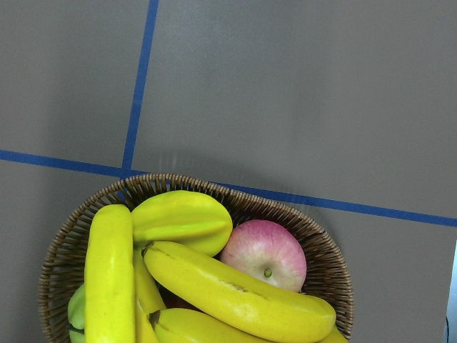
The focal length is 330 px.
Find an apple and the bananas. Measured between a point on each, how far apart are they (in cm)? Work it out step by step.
Apple: pixel (264, 254), depth ~ 29.6 cm
Bananas: pixel (235, 285), depth ~ 26.1 cm
Difference across the image ~ 3.1 cm
Depth difference = 29.6 - 26.1 = 3.5 cm
Straight-line distance = sqrt(difference across the image**2 + depth difference**2) = sqrt(3.1**2 + 3.5**2) = 4.7 cm
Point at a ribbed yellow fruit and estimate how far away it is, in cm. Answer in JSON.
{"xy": [182, 221], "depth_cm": 29.5}
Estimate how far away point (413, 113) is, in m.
0.397
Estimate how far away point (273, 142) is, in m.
0.378
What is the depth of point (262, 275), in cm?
29.8
